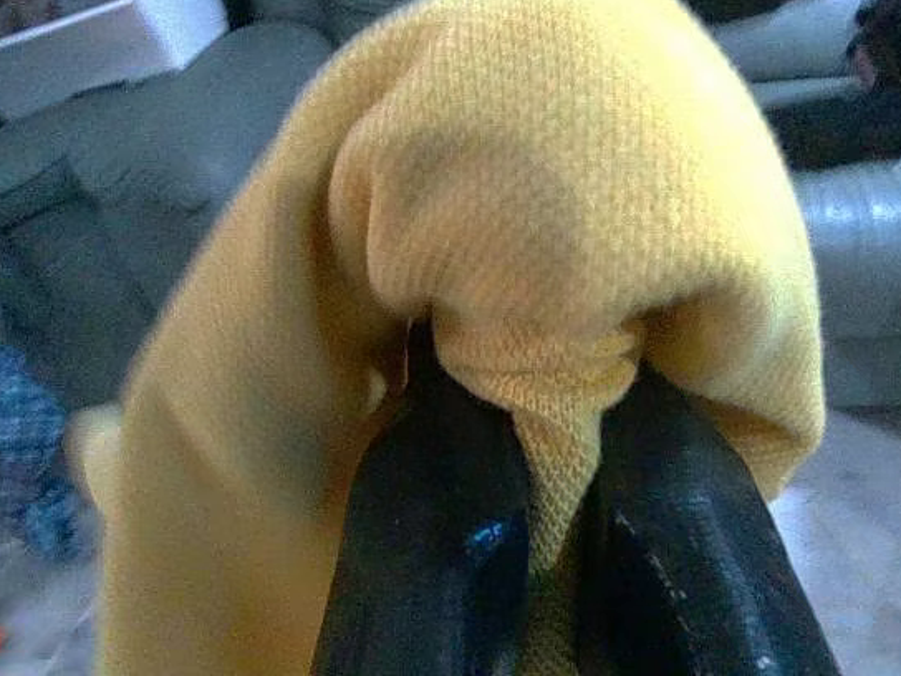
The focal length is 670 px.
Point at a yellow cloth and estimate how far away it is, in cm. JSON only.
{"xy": [532, 163], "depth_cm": 5.6}
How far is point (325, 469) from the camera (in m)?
0.080
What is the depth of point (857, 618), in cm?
80.6
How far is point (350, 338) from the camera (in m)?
0.072
